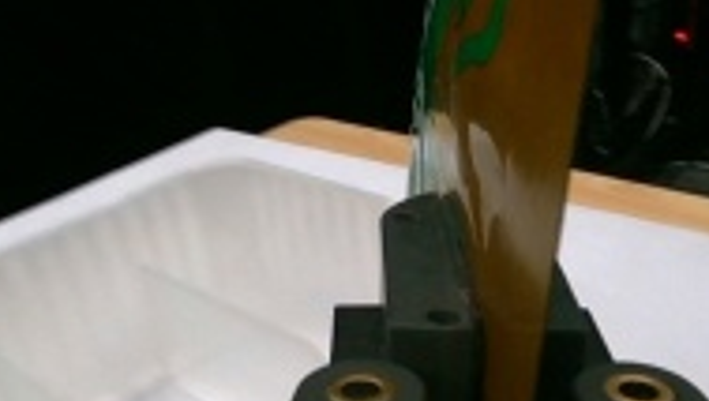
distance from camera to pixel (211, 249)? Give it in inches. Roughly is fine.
16in
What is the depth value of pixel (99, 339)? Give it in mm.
365mm
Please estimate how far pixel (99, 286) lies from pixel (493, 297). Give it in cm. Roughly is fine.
31cm
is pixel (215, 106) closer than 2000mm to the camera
yes
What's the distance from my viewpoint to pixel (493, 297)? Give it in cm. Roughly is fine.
8cm
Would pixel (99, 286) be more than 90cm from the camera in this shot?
no
